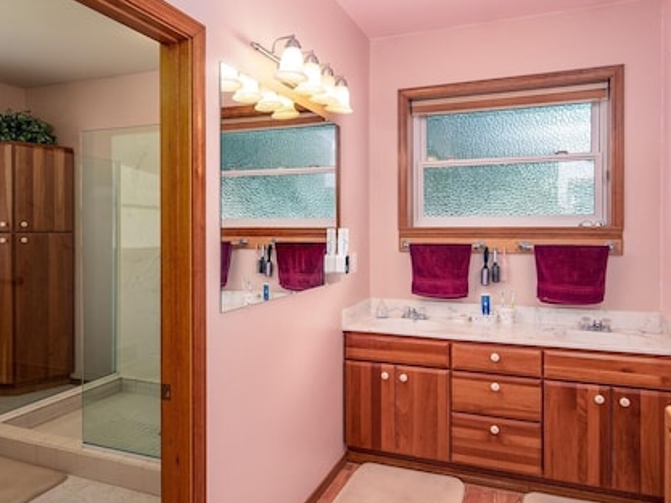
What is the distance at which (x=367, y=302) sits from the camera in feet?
10.5

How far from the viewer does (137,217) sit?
3197mm

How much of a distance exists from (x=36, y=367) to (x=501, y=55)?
387cm

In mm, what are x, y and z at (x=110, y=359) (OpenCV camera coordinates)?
(-1452, 693, 3225)

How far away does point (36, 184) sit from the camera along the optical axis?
149 inches

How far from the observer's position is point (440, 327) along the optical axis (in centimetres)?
282

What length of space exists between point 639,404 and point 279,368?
5.51 feet

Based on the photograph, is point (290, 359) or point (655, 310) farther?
point (655, 310)

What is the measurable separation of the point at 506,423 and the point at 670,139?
5.40ft

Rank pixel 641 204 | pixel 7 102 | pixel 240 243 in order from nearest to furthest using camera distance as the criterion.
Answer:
pixel 240 243, pixel 641 204, pixel 7 102

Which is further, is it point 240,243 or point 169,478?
point 240,243

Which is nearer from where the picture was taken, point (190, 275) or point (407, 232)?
point (190, 275)

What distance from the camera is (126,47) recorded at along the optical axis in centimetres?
328

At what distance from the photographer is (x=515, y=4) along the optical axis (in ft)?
8.78

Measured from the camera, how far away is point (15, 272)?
371cm

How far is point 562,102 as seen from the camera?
284 cm

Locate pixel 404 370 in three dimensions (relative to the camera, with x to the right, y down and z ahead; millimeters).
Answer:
(376, 647, 2749)

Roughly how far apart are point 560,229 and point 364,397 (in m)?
1.46

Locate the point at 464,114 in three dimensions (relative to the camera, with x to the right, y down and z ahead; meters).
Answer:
(0.79, -0.84, 3.06)

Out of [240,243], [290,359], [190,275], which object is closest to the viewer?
[190,275]

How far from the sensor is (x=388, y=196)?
317cm

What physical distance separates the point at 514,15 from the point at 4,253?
3.82 metres

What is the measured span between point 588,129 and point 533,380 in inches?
57.0
